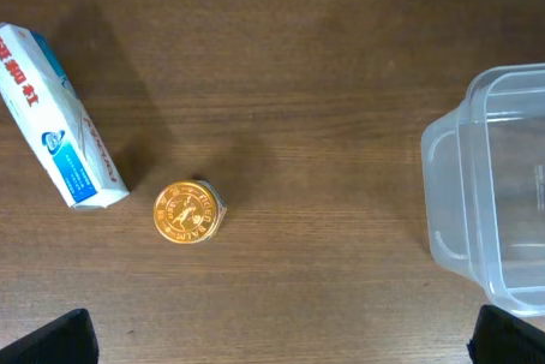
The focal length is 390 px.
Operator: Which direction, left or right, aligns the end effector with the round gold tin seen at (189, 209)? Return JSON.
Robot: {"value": "left"}
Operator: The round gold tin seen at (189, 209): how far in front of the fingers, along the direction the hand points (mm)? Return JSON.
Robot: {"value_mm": 137}
